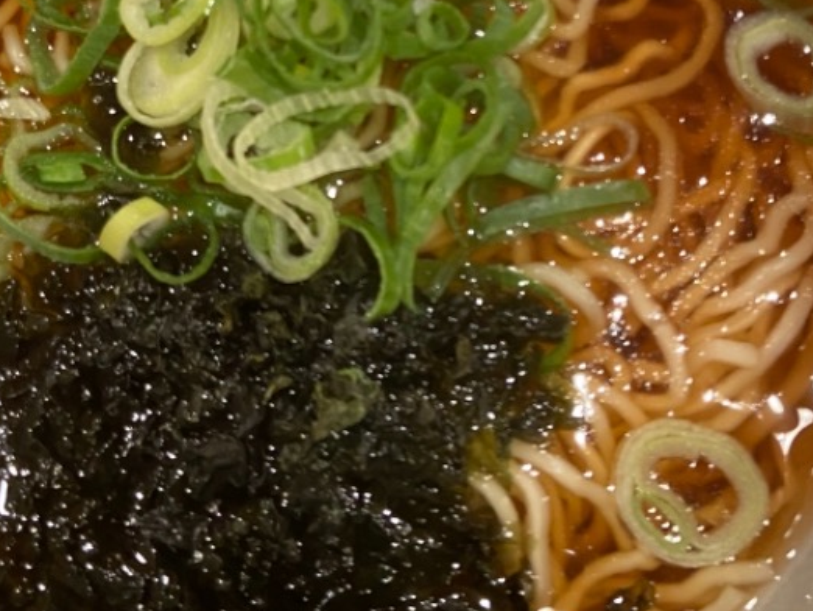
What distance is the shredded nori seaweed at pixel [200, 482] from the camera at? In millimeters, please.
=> ~252 mm
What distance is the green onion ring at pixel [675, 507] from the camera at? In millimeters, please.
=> ~258 mm
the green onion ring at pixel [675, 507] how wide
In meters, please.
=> ~0.025 m
